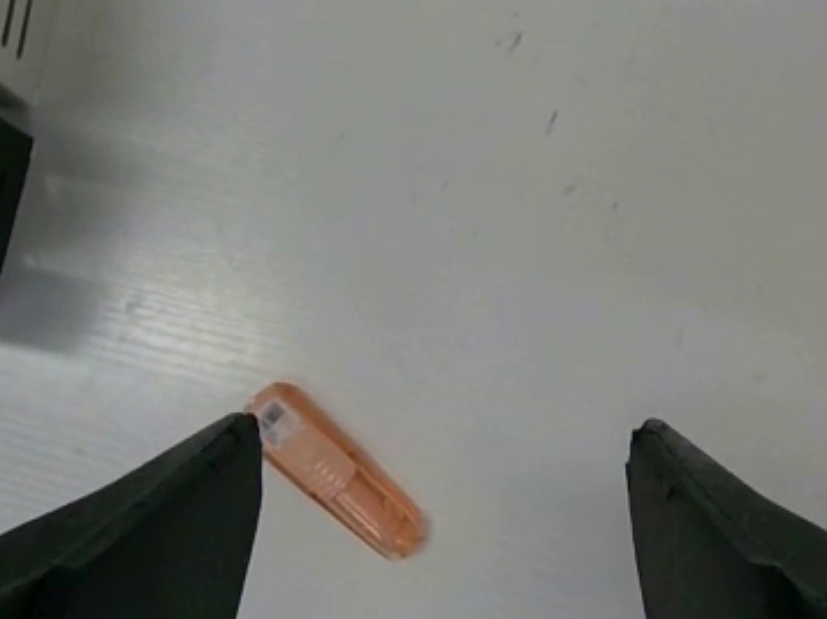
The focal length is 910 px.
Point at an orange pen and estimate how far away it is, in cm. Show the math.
Position in the image: (304, 443)
Edge pixels: (256, 397), (412, 552)
Size in pixels = √((412 - 256)² + (552 - 397)²) = 220 px
Actual size ≈ 8.5 cm
Depth = focal length · actual size / size in pixels = 910 · 8.5 / 220 = 35.2 cm
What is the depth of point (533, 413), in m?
0.368
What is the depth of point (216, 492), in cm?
12.6
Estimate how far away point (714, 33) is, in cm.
38.5
